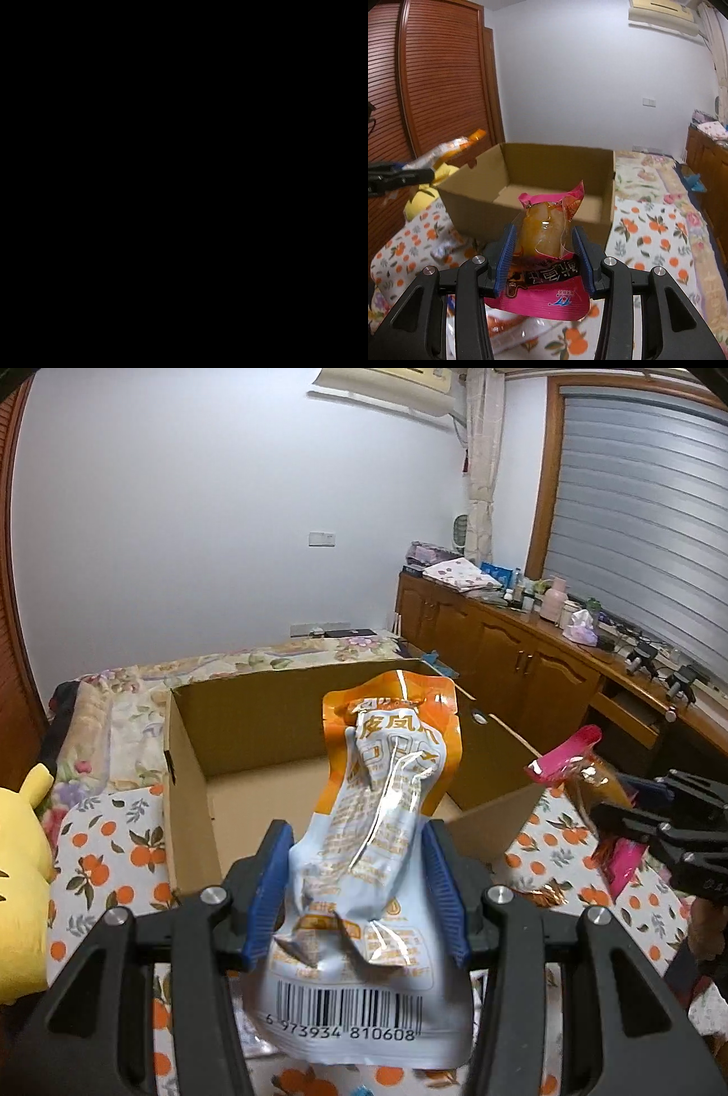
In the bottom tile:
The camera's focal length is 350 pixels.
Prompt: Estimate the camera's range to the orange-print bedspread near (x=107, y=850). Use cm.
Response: 27.4 centimetres.

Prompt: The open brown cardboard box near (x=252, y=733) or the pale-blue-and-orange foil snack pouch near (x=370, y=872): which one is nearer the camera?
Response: The pale-blue-and-orange foil snack pouch.

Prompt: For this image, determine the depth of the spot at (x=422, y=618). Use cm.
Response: 214.2 centimetres.

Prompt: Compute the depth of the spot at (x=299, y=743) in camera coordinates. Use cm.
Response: 42.1 centimetres.

